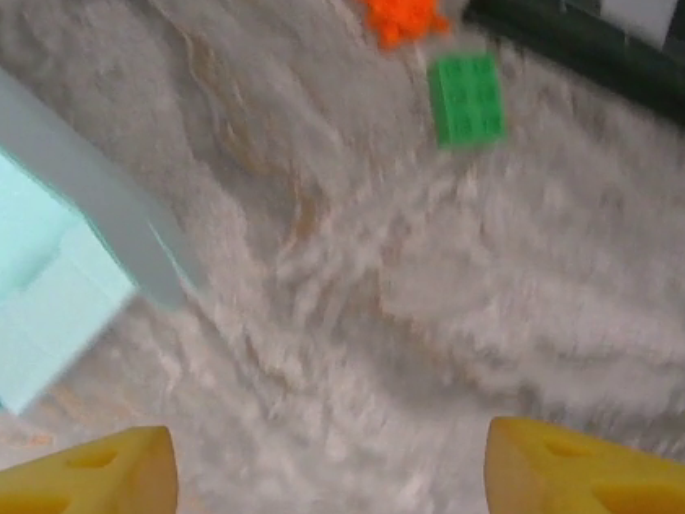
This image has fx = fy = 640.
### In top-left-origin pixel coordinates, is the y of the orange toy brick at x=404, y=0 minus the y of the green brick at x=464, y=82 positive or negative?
negative

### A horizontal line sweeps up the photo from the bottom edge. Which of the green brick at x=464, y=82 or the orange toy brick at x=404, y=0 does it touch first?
the green brick

